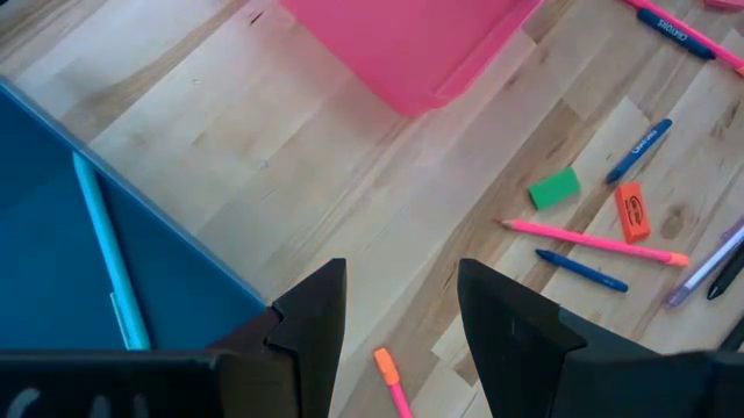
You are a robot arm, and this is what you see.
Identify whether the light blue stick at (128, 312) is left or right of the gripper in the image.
Pretty sure it's left.
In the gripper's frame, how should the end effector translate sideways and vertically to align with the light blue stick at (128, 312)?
Go 16.0cm to the left and 8.0cm down.
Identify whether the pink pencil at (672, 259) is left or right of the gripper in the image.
Pretty sure it's right.
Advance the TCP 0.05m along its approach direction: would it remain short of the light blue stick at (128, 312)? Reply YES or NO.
YES
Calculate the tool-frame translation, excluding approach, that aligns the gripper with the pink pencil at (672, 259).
Move 24.4cm to the right and 9.1cm down.
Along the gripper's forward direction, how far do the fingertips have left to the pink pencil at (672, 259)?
19.0cm ahead.
